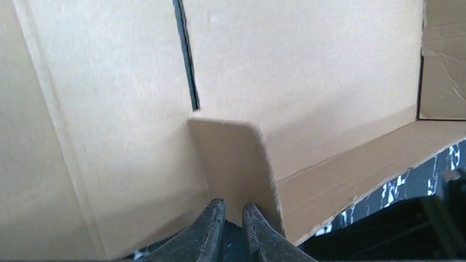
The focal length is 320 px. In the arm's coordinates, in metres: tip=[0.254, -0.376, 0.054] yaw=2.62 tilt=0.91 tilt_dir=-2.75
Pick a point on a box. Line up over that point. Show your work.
Box: pixel (340, 82)
Where the gripper would land: (200, 195)
Error right in the picture ≈ 0.120 m
Error up in the picture ≈ 0.063 m
Picture right, in the arm's axes = (cos(yaw), sin(yaw)) = (cos(2.62), sin(2.62)) = (-0.867, 0.498)
Picture up, in the arm's axes = (-sin(yaw), cos(yaw)) = (-0.498, -0.867)
Move = error right * picture right + error up * picture up = 0.120 * (-0.867, 0.498) + 0.063 * (-0.498, -0.867) = (-0.135, 0.005) m
Goal = tip + move = (0.254, -0.376) + (-0.135, 0.005) = (0.119, -0.371) m
Length of the move = sqrt((-0.135)^2 + 0.005^2) = 0.135 m
Lined up already (within 0.02 m)? 0.135 >= 0.02, so no
